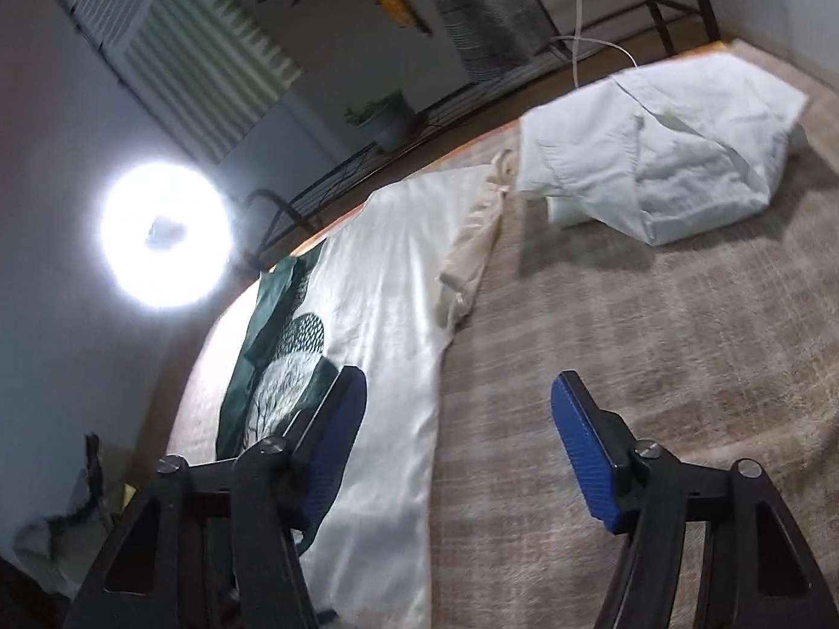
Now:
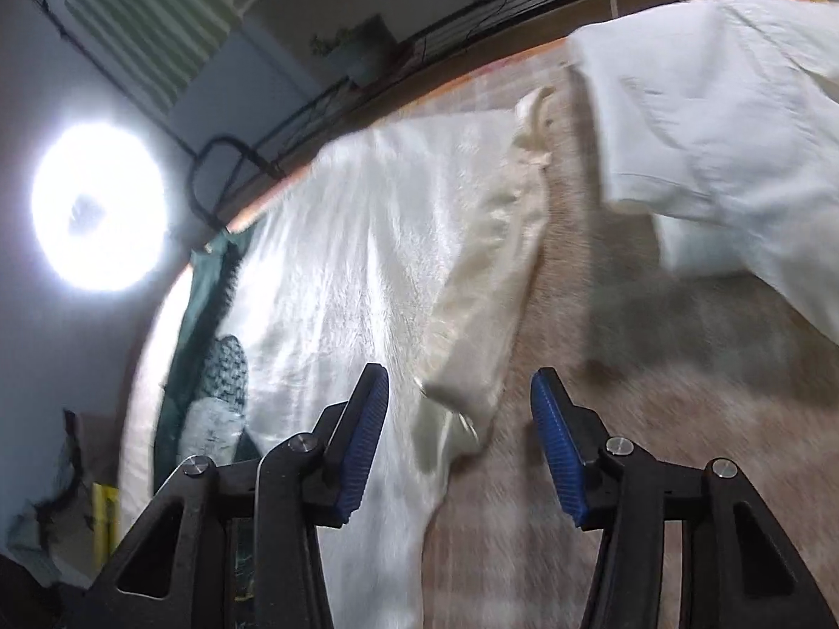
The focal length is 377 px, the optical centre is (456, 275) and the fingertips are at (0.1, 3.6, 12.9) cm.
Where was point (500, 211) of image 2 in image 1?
[478, 212]
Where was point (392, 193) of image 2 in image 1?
[422, 215]
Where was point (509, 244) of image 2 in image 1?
[482, 227]
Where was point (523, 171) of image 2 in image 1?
[491, 194]
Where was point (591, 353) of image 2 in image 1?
[520, 267]
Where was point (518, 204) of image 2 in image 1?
[488, 209]
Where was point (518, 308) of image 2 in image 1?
[488, 252]
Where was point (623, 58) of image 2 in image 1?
[544, 128]
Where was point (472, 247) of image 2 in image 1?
[466, 226]
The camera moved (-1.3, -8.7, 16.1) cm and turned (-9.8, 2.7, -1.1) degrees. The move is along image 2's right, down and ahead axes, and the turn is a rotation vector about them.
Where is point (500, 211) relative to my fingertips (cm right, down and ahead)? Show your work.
In image 1: (478, 212)
Lens distortion: small
With the camera's turn undone = (478, 212) rotated by (9.8, -2.7, 1.1) degrees = (463, 144)
Parallax in y = 144 − 211 = -67 px
Pixels from centre = 144 − 275 = -131 px
Depth = (focal length × move down − pixels from centre × move ahead) ÷ parallax = (377 × (-8.7) − (-131) × 16.1) ÷ (-67) = (-3279.9 − (-2109.1)) ÷ (-67) = -1170.8 ÷ (-67) = 17.5 cm
Right of the camera = (x − centre x) × depth ÷ focal length = (500 − 456) × 17.5 ÷ 377 = 2.0 cm
Down from the camera = (y − centre y) × depth ÷ focal length = (211 − 275) × 17.5 ÷ 377 = -3.0 cm
Offset = (right, down, depth) − fingertips = (2.0, -3.0, 17.5) − (0.1, 3.6, 12.9) = (1.9, -6.6, 4.6) cm
Between the fingers? no
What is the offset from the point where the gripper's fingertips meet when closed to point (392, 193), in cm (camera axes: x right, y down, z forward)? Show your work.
In image 1: (422, 215)
Lens distortion: small
With the camera's turn undone = (422, 215) rotated by (9.8, -2.7, 1.1) degrees = (404, 145)
Parallax in y = 145 − 193 = -48 px
Pixels from centre = 145 − 275 = -130 px
Depth = (focal length × move down − pixels from centre × move ahead) ÷ parallax = (377 × (-8.7) − (-130) × 16.1) ÷ (-48) = (-3279.9 − (-2093)) ÷ (-48) = -1186.9 ÷ (-48) = 24.7 cm
Right of the camera = (x − centre x) × depth ÷ focal length = (392 − 456) × 24.7 ÷ 377 = -4.2 cm
Down from the camera = (y − centre y) × depth ÷ focal length = (193 − 275) × 24.7 ÷ 377 = -5.4 cm
Offset = (right, down, depth) − fingertips = (-4.2, -5.4, 24.7) − (0.1, 3.6, 12.9) = (-4.3, -9.0, 11.8) cm
Between the fingers? no
